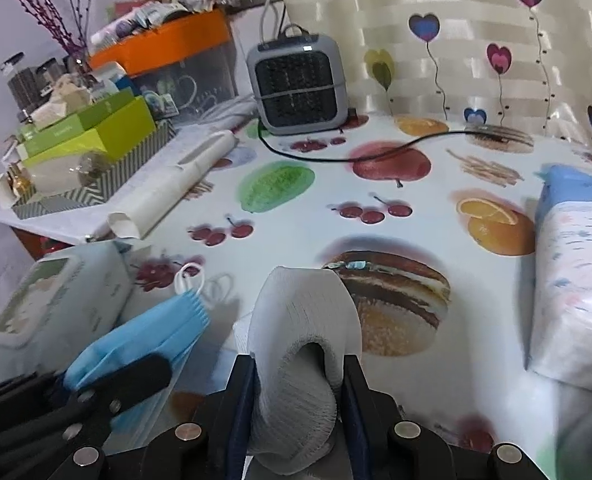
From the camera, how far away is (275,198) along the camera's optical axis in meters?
0.339

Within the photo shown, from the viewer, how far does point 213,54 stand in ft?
2.062

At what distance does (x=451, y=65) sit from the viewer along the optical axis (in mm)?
439

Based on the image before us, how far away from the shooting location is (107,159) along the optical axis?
0.474 m

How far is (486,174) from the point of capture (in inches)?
11.98

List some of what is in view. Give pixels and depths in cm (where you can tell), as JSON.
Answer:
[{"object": "mask", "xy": [139, 341], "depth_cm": 14.5}, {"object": "blue tissue pack", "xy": [590, 263]}, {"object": "grey-white sock", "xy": [304, 308], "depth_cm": 11.3}]

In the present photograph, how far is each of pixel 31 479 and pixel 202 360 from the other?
5.93 inches

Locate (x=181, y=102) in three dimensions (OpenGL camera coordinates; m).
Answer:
(-0.227, 0.281, -0.623)

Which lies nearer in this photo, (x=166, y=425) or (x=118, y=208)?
(x=166, y=425)

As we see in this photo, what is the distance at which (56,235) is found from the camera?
44.3 centimetres

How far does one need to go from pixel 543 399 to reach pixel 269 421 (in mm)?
154

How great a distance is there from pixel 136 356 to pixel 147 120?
0.548 m

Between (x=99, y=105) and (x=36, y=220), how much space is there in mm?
244

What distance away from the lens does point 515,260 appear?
0.703 ft

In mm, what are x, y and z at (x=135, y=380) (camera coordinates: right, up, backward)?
(-71, -60, -129)

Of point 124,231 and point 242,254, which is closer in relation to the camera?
point 242,254

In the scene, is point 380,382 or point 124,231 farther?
point 124,231

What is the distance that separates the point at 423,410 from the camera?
0.501 ft
